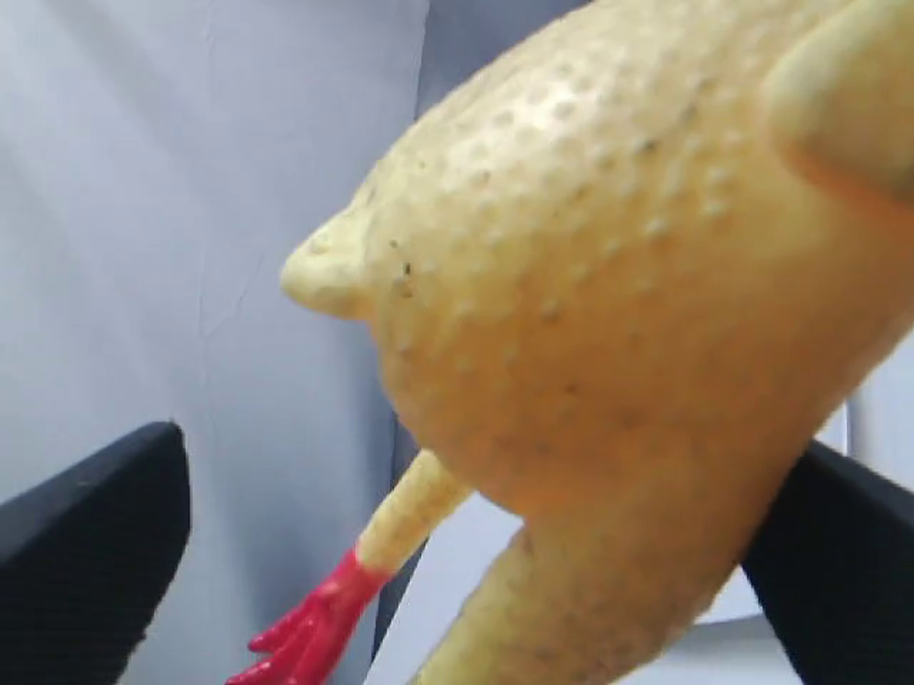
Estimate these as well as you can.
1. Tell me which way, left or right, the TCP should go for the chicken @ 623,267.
right
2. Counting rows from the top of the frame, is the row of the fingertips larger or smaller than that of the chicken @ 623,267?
larger
